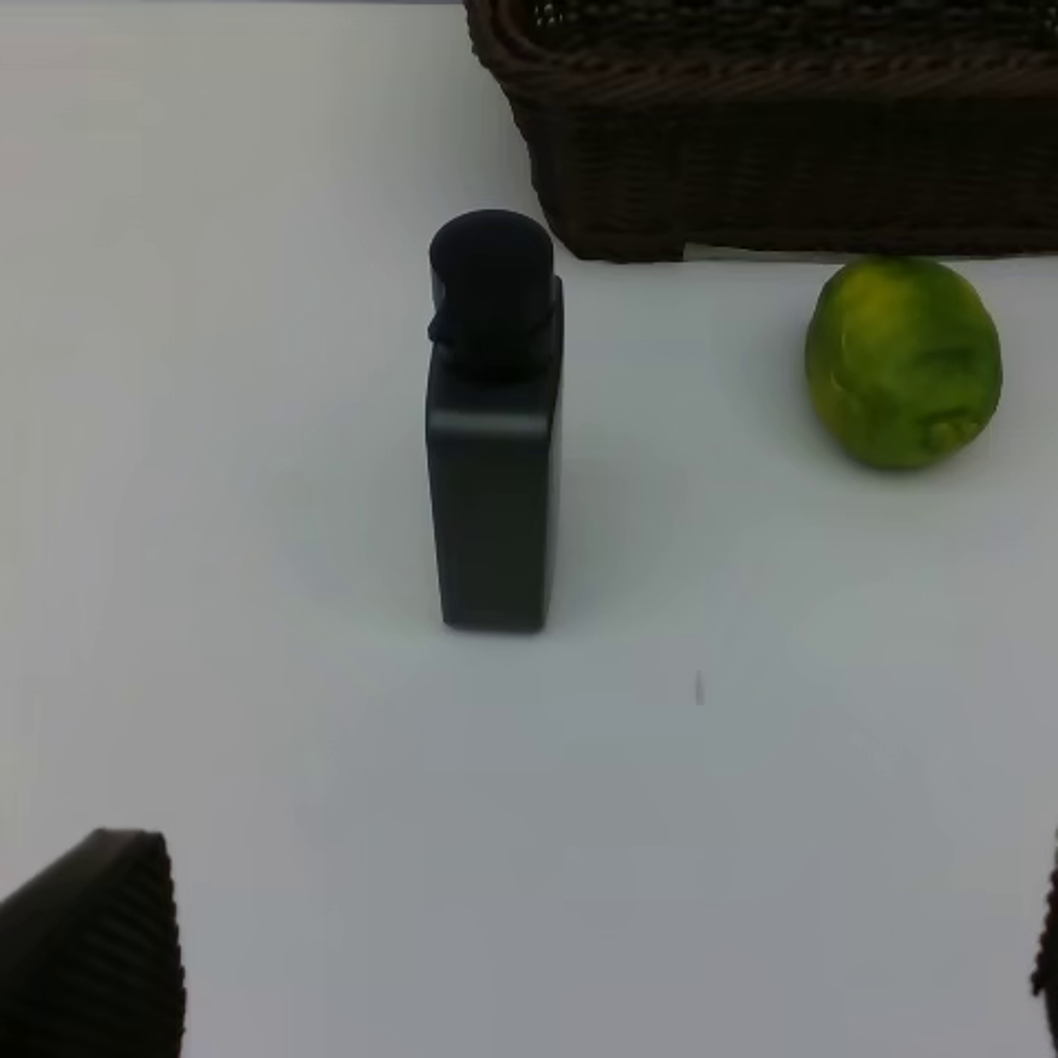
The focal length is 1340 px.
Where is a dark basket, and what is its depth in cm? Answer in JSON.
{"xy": [851, 126], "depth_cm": 47.5}
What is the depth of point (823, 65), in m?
0.452
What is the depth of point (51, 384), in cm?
49.2
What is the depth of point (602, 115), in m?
0.469
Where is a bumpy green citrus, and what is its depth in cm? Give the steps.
Position in the image: (904, 342)
Endpoints: (903, 258), (903, 466)
Apparent size = 466 - 258 = 208 px
Physical size ~ 7.2 cm
Depth = focal length * physical size / apparent size = 1340 * 7.2 / 208 = 46.4 cm
